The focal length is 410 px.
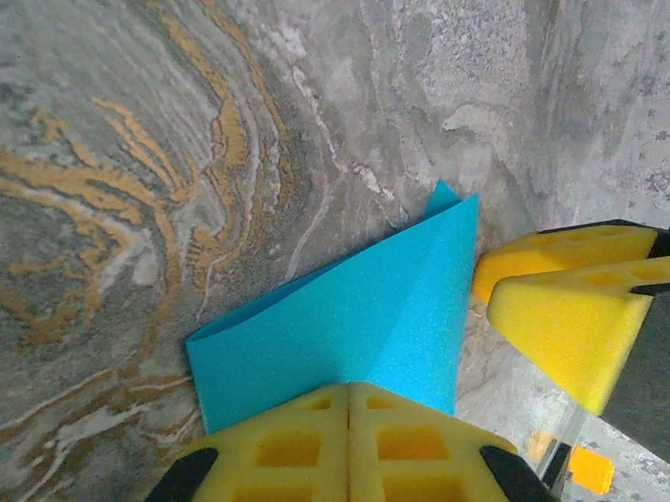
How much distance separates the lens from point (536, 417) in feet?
0.984

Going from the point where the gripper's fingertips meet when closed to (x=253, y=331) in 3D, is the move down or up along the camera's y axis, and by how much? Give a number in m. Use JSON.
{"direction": "up", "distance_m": 0.021}

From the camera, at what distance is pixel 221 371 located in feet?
0.221

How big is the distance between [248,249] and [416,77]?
0.059 metres

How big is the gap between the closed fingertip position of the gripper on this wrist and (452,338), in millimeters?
59

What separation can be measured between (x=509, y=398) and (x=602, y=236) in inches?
4.50

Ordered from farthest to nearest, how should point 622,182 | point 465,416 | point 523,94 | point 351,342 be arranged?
point 622,182, point 465,416, point 523,94, point 351,342

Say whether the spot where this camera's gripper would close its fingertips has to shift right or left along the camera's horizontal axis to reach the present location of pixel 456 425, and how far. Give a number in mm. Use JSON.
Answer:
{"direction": "right", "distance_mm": 18}

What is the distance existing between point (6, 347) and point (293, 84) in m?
0.055

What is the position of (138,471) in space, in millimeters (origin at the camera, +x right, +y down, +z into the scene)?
(-30, 33, 61)

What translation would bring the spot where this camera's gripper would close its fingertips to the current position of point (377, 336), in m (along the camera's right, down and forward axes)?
(0.008, -0.014, 0.008)

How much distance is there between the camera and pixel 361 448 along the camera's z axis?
63 millimetres

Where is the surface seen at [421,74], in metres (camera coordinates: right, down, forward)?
(0.019, -0.042, 0.098)

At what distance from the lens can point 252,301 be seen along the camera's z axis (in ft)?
0.236

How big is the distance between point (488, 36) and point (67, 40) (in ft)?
0.372

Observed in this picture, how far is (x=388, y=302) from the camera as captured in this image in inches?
4.01

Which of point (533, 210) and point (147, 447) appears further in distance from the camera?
point (533, 210)

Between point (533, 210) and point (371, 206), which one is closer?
point (371, 206)

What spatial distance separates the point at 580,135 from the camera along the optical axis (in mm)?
231

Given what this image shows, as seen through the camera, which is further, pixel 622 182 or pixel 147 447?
pixel 622 182

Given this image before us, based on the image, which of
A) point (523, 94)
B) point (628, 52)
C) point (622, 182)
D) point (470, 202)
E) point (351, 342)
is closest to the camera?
point (351, 342)

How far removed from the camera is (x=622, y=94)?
0.307 meters

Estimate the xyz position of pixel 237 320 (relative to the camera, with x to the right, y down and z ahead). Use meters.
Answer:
(-0.018, 0.012, 0.070)

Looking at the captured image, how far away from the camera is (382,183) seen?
9.5 cm

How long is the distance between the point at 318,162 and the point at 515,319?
0.263 ft

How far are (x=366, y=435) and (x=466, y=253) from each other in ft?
0.269

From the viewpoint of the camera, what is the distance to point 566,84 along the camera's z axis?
191 millimetres
